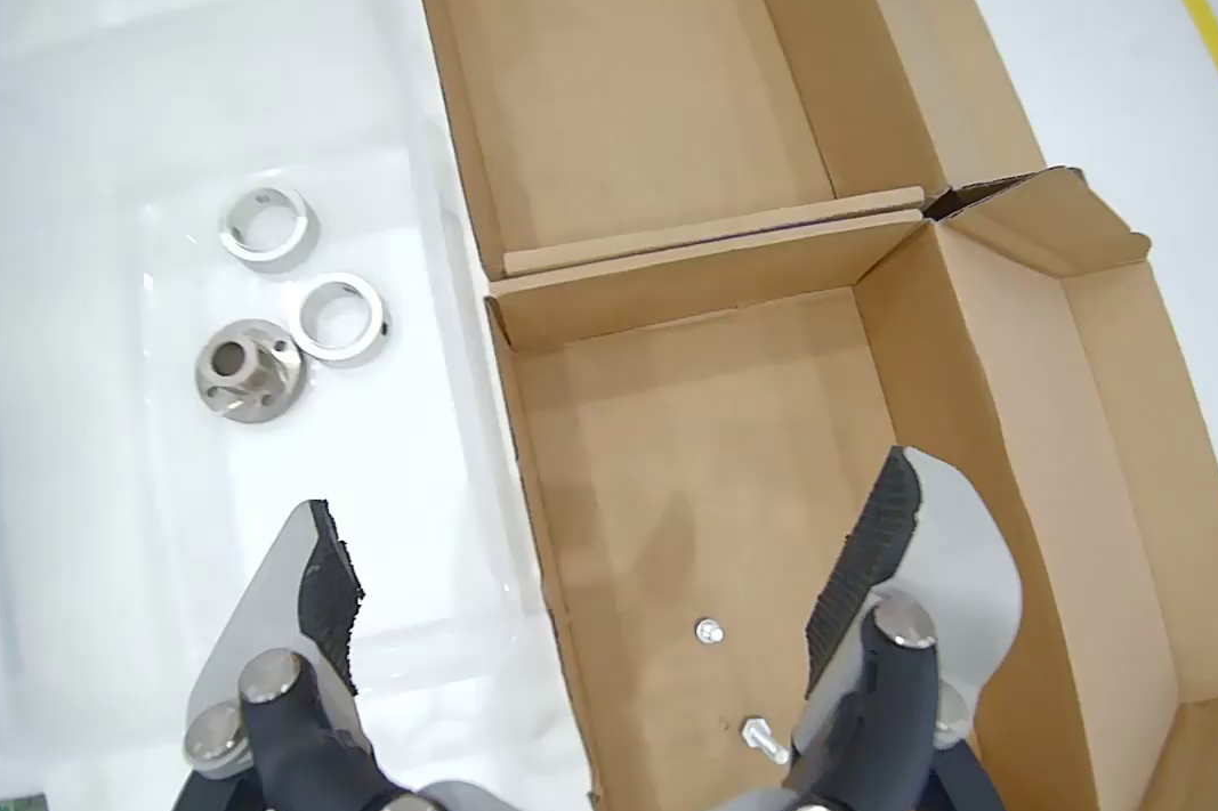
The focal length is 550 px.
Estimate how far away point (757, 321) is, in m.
0.314
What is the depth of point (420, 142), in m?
0.315
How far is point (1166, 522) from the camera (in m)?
0.353
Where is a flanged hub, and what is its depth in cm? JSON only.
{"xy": [249, 370], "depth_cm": 27.3}
